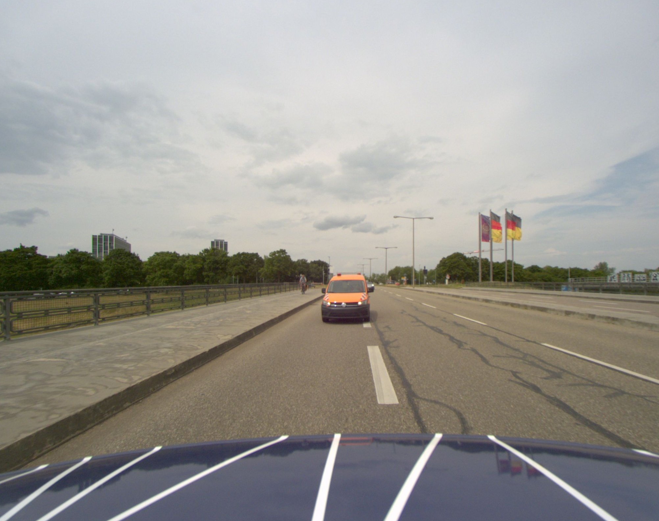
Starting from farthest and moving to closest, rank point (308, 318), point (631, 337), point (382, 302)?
point (382, 302) > point (308, 318) > point (631, 337)

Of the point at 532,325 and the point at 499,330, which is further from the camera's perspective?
the point at 532,325

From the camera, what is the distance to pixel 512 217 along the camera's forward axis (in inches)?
2932

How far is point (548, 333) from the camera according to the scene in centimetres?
834

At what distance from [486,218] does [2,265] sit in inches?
4880

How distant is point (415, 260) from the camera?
140 ft

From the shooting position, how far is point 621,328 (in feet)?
26.9

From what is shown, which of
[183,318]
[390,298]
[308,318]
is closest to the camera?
[183,318]

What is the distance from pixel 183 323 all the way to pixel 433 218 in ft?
128

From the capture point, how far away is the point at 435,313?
45.3 feet

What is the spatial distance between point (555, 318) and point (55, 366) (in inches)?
573

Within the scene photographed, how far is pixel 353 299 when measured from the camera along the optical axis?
39.0 ft

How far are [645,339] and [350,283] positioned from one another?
30.6 feet

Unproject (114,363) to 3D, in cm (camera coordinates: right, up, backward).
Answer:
(-388, -188, -539)

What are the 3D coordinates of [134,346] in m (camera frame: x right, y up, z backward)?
(-4.38, -1.95, -6.72)

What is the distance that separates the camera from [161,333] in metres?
8.23

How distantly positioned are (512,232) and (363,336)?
79802 millimetres

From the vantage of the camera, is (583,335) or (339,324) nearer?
(583,335)

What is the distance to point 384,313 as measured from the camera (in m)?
14.5

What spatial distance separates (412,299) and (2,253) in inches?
4149

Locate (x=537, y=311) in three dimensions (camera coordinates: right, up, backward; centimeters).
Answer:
(882, -216, -1226)

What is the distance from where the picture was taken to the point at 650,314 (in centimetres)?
1291

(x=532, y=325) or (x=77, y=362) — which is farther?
(x=532, y=325)
